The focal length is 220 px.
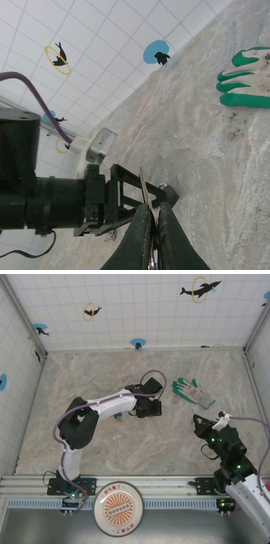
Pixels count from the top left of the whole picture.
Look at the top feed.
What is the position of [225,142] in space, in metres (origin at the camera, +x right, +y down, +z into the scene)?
(0.127, 0.010, 0.301)

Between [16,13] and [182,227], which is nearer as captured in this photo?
[182,227]

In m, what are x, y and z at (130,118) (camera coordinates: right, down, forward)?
(-0.013, -0.048, 0.639)

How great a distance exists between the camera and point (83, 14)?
0.597 m

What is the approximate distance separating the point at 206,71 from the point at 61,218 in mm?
358

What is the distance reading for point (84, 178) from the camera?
0.258m

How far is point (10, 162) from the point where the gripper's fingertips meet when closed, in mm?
171

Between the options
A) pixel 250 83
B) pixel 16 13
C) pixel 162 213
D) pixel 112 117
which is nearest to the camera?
pixel 162 213

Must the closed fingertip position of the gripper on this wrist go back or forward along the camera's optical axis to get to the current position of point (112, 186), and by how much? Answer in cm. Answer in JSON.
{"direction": "forward", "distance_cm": 14.8}

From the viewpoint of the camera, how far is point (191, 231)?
277 millimetres

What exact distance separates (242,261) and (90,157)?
0.207m

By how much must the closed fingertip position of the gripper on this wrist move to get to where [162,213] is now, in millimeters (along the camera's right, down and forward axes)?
(2, -6, -15)

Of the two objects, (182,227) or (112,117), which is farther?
(112,117)

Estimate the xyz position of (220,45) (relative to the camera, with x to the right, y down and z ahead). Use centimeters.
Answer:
(17.0, -17.9, 42.7)

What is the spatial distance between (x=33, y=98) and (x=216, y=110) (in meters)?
0.758

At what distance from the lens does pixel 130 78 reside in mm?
734

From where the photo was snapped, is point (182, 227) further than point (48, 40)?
No

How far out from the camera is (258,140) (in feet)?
0.849

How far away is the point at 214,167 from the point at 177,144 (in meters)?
0.103

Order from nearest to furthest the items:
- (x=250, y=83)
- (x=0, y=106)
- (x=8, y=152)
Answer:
(x=8, y=152) → (x=250, y=83) → (x=0, y=106)

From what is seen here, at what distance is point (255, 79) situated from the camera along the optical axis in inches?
11.10

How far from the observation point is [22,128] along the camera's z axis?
0.210m

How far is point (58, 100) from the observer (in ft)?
2.851

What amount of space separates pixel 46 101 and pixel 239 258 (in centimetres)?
85.3

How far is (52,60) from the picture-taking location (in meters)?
0.731

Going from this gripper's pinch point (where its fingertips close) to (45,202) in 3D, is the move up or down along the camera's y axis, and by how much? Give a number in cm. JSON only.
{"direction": "down", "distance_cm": 3.5}

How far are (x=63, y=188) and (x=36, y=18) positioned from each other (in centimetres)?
57.3
